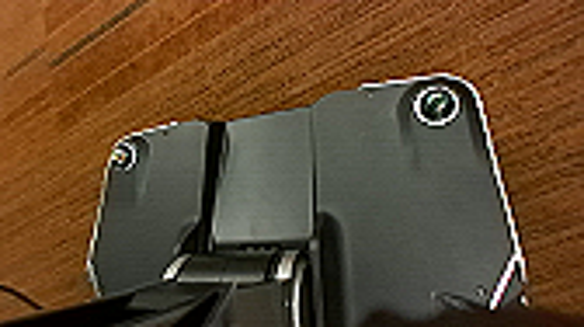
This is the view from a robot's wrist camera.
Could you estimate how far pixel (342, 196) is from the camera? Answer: 413 millimetres or so.
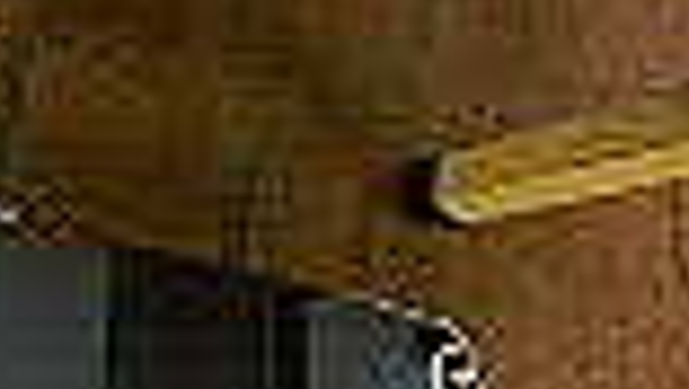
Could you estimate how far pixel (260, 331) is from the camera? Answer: 693 millimetres or so.
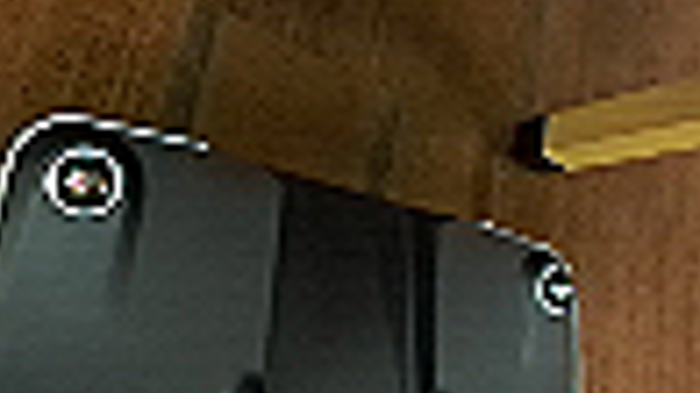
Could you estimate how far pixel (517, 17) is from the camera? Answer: 1230 millimetres or so.
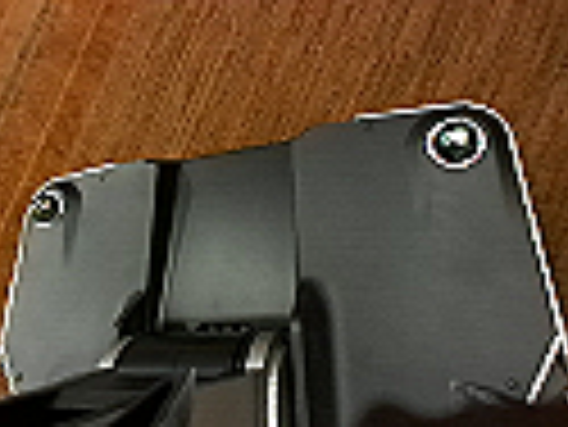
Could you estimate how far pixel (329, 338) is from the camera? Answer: 390 millimetres or so.
